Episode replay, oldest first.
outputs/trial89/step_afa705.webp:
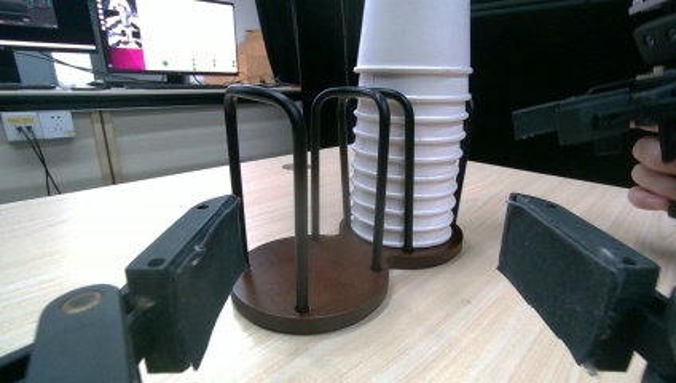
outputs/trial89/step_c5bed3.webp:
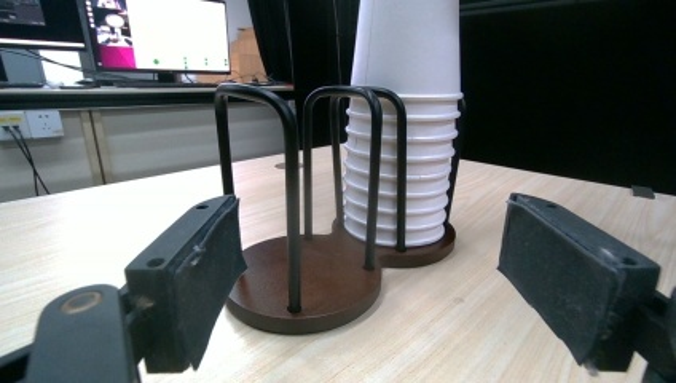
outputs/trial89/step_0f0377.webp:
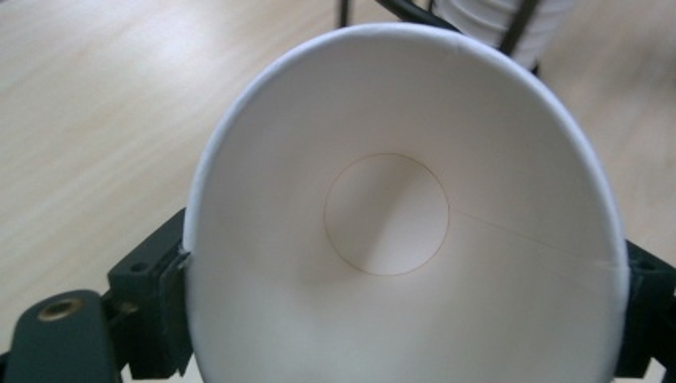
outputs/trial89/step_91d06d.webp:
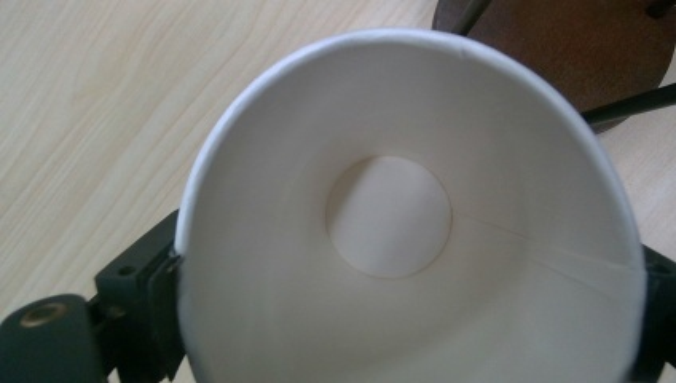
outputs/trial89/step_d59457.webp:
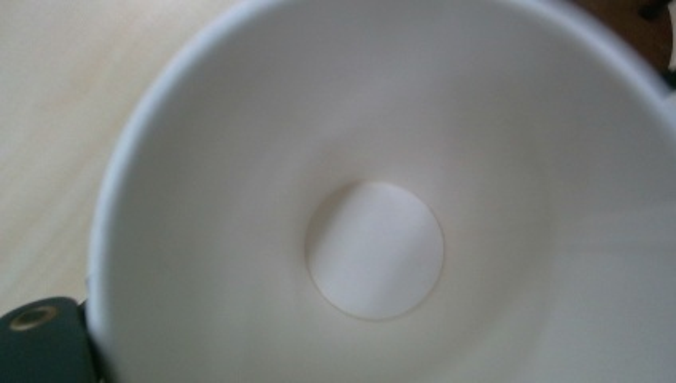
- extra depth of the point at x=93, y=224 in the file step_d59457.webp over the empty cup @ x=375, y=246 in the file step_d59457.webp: 29 mm
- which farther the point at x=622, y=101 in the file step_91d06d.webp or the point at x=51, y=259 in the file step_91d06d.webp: the point at x=51, y=259 in the file step_91d06d.webp
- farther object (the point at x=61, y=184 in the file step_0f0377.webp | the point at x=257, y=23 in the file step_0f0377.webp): the point at x=257, y=23 in the file step_0f0377.webp
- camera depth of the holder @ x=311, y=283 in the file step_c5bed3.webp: 220 mm
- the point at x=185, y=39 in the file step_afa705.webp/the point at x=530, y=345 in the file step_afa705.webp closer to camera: the point at x=530, y=345 in the file step_afa705.webp
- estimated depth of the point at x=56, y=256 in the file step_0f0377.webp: 214 mm
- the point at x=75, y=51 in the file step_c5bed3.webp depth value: 1426 mm
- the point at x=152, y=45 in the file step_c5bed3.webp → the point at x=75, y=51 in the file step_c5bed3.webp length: 294 mm
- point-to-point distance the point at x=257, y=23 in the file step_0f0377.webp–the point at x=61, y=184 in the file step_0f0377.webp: 203 mm
